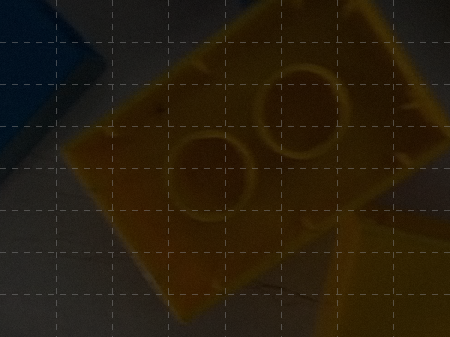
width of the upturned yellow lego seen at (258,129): 3 centimetres
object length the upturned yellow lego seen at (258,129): 5 centimetres
